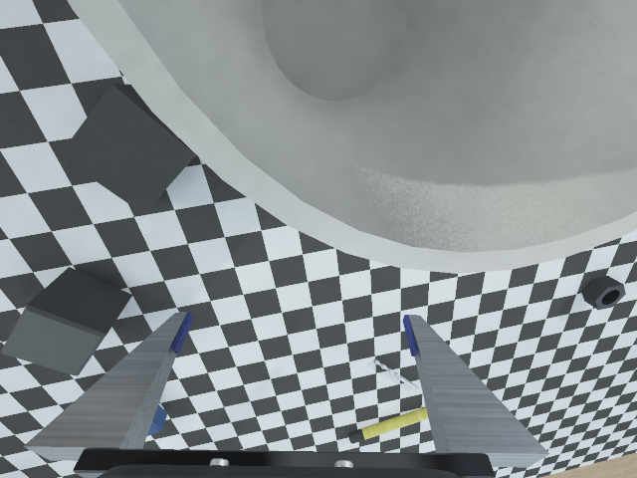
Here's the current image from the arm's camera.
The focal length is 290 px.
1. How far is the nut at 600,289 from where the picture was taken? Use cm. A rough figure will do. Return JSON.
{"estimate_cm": 19}
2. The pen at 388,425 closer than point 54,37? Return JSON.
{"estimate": false}
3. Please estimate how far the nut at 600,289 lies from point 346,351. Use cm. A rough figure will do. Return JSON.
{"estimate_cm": 17}
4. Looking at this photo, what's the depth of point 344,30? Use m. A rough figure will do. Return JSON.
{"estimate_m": 0.11}
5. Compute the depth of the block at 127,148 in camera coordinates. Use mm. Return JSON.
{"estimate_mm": 106}
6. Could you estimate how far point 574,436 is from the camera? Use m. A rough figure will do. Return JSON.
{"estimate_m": 0.30}
